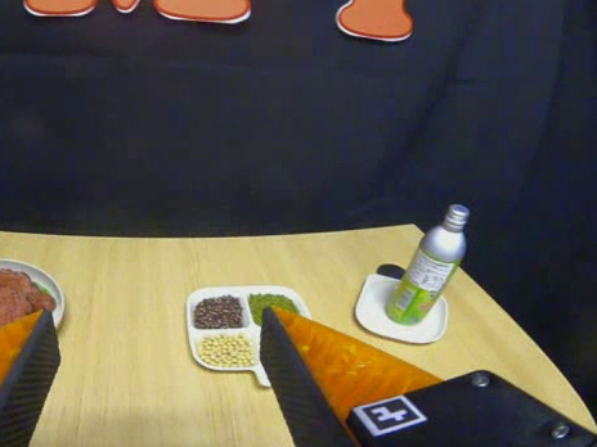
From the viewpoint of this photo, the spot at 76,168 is 25.3 in away.
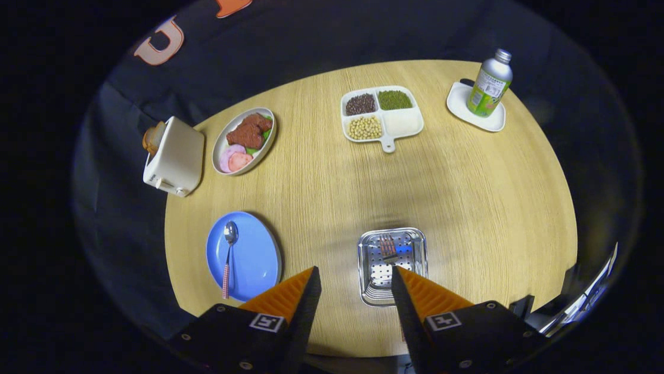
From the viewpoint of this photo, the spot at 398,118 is 13.1 in away.
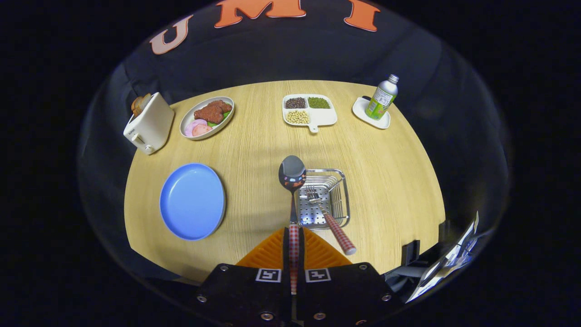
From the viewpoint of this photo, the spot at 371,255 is 9.1 in away.
